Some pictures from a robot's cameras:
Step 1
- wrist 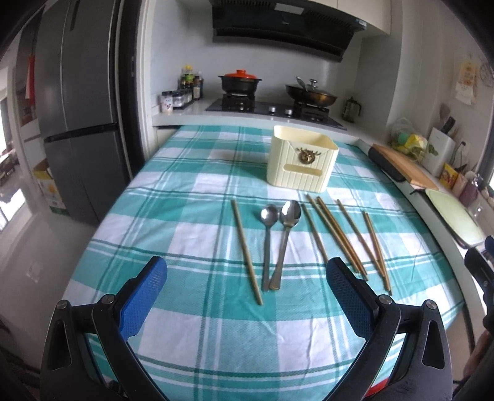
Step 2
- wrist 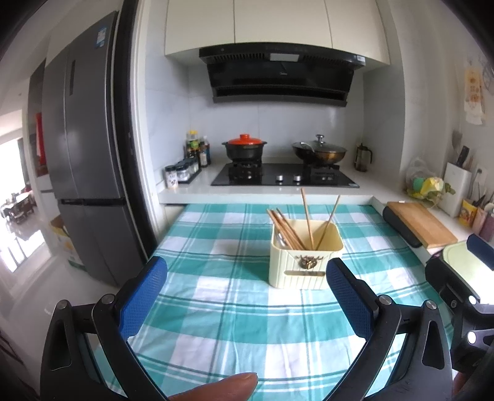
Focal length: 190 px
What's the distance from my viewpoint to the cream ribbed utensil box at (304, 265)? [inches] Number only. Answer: 14.9
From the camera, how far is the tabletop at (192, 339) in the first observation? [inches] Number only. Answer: 7.5
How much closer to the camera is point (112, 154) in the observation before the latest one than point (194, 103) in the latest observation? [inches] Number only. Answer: 14.5
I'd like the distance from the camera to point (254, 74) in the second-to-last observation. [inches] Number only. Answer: 43.6
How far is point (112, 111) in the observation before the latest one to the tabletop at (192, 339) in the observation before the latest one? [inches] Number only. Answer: 38.0
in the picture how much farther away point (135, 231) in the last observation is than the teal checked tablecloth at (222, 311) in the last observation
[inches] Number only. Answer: 20.5
